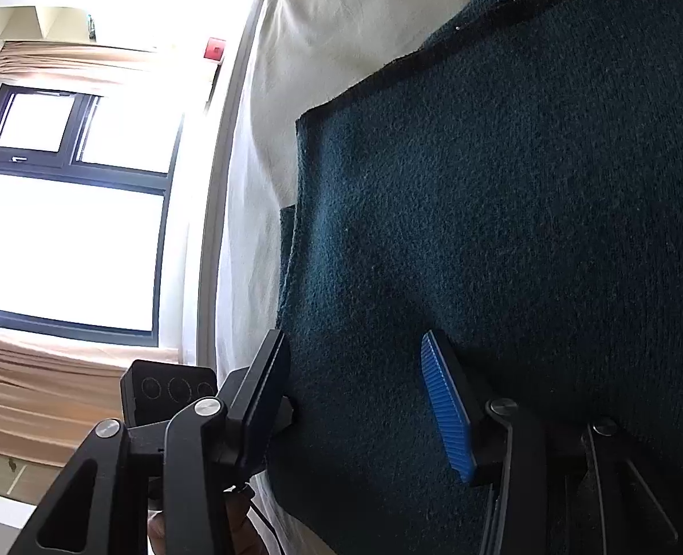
pixel [441, 137] depth:
14.6 cm.
far object pixel [130, 347] vs pixel [469, 68]:
Pixel [130, 347].
pixel [165, 5] camera range:
136.6 cm.
